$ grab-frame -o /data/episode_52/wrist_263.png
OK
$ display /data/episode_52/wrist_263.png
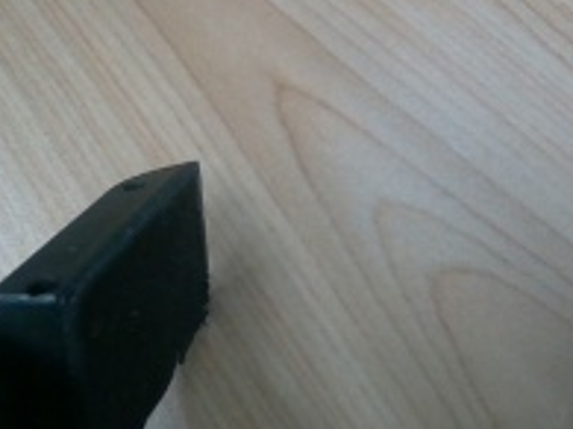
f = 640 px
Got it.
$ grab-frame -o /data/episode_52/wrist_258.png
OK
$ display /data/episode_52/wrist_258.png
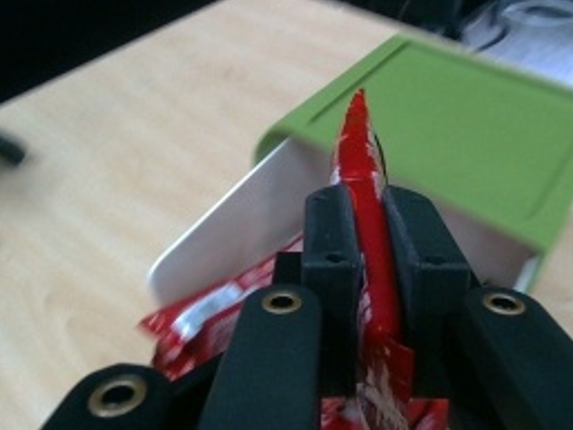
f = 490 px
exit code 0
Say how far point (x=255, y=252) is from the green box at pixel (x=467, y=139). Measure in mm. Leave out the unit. 128
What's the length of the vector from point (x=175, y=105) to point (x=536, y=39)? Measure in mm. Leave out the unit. 1777
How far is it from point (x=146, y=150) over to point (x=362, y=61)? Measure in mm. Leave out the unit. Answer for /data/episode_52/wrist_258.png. 236
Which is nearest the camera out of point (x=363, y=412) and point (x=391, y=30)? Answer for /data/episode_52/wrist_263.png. point (x=363, y=412)
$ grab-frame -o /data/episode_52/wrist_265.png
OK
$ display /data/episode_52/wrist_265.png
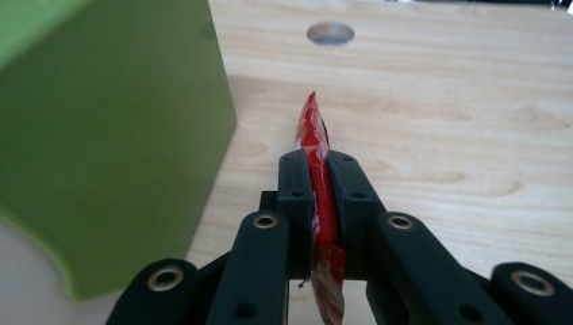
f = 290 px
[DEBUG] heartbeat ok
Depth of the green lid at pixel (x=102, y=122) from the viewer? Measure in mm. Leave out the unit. 95
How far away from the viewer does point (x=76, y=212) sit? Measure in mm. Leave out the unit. 89
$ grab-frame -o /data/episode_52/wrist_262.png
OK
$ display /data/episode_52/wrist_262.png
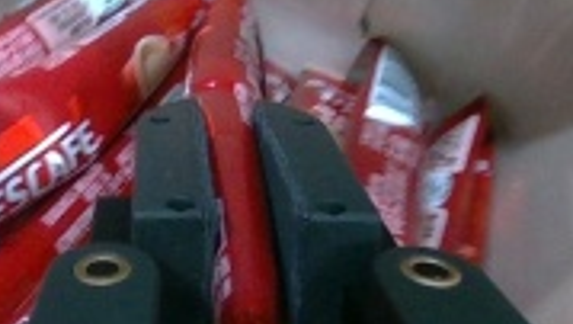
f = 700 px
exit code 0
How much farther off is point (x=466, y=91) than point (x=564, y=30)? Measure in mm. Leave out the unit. 34
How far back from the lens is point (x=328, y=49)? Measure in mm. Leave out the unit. 192
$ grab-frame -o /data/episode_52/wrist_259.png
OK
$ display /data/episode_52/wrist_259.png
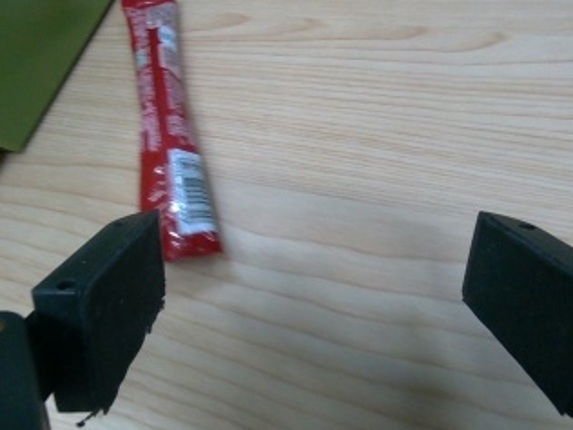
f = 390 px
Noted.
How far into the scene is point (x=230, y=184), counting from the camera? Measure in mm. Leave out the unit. 148
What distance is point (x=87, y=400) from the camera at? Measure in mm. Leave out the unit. 64
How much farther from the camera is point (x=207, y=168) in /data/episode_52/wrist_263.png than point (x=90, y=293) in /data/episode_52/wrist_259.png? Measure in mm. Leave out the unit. 54
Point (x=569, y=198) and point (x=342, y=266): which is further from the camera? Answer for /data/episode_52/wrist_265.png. point (x=569, y=198)
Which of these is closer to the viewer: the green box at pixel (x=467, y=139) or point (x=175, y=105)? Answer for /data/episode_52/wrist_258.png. green box at pixel (x=467, y=139)
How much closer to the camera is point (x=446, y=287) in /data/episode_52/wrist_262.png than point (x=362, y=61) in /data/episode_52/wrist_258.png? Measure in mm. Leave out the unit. 212
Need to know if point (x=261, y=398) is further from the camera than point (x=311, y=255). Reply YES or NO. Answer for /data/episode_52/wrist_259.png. NO
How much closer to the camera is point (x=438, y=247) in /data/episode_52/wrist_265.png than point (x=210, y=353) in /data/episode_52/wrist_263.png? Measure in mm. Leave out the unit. 40
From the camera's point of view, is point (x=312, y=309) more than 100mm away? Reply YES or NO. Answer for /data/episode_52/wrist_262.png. NO
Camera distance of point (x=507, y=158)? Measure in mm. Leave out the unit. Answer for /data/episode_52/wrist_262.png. 184
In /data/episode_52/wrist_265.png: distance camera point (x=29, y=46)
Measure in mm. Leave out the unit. 70
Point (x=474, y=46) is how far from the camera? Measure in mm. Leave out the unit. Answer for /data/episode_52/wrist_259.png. 173
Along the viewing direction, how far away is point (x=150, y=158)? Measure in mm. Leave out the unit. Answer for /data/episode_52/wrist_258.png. 434
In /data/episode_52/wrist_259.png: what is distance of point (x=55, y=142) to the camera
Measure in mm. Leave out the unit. 166
